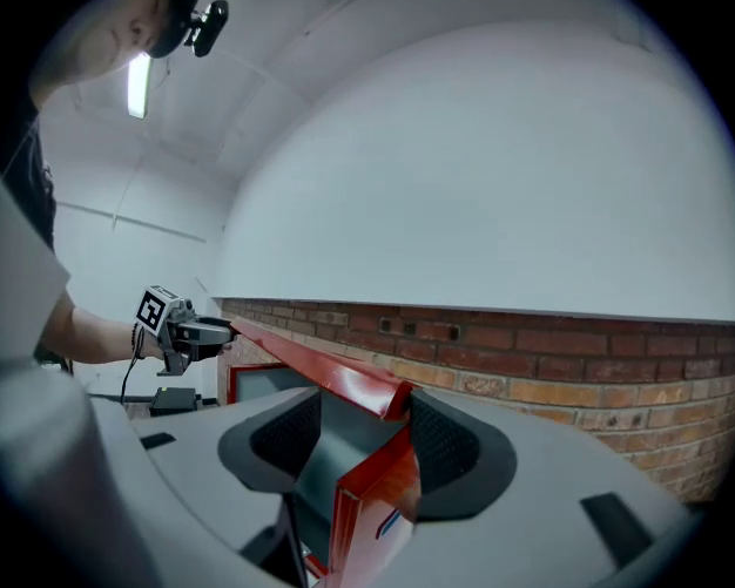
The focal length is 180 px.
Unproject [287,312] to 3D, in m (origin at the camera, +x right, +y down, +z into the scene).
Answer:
(-0.420, 0.098, 0.878)

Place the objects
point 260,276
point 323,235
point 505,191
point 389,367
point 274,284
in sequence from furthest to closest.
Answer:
point 260,276, point 274,284, point 323,235, point 389,367, point 505,191

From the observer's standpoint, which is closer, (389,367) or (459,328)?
(459,328)

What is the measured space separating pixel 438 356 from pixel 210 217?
284.4cm

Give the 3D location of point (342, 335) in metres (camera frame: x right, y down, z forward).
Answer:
(-0.091, 0.149, 0.630)

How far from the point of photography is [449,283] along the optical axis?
319 millimetres

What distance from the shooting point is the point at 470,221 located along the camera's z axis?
1.022ft

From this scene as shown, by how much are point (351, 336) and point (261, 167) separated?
196.8 centimetres

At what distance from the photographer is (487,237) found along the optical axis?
288 millimetres

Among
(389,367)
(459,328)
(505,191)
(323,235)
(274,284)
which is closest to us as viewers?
(505,191)

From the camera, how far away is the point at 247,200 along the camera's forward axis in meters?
1.425

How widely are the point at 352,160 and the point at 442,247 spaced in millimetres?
505

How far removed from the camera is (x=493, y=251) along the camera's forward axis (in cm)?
27.9

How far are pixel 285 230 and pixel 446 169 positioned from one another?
27.48 inches

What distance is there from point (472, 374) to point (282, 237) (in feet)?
2.926

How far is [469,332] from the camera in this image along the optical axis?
393 mm

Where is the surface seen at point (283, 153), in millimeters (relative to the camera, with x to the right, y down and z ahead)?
(-659, -1114, 1107)

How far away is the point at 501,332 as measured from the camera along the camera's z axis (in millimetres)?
348

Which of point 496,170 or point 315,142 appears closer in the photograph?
point 496,170

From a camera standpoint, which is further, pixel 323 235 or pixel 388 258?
pixel 323 235

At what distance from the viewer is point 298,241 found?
66.8cm

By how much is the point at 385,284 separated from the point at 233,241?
1.749m

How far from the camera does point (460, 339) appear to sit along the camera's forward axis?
40.2cm
